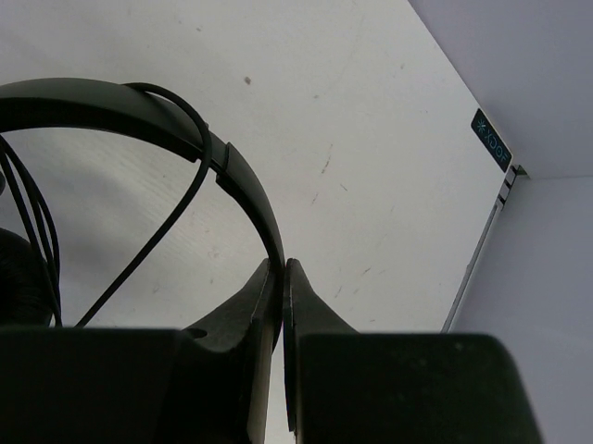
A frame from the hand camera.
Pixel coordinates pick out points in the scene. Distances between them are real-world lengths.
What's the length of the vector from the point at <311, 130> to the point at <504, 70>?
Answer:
Roughly 10.7 inches
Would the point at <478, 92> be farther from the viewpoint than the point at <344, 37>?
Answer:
Yes
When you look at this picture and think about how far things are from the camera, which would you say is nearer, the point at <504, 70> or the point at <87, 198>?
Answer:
The point at <87, 198>
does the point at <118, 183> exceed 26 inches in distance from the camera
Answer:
No
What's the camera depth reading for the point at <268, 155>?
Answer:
Roughly 13.3 inches
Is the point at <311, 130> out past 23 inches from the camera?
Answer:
No
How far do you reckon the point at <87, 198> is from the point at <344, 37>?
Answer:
Roughly 11.5 inches
